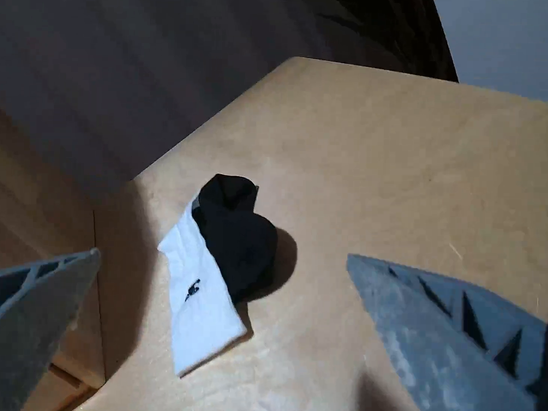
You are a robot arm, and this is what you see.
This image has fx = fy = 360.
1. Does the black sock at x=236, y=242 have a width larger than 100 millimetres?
no
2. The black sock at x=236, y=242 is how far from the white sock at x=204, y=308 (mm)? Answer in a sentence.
That's roughly 59 millimetres.
